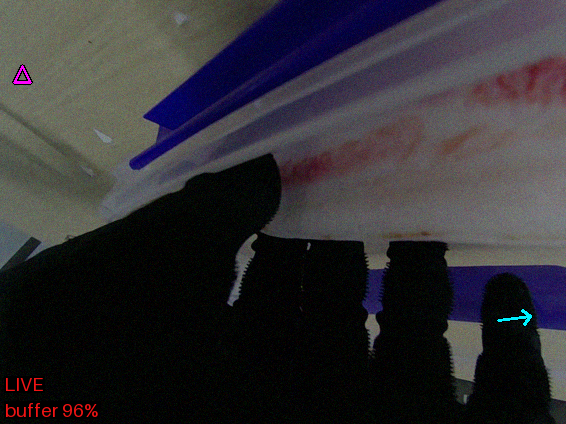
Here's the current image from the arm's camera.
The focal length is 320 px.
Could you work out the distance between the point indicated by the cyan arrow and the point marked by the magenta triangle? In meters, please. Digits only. 0.298
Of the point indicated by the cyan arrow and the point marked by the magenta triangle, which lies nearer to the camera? point indicated by the cyan arrow
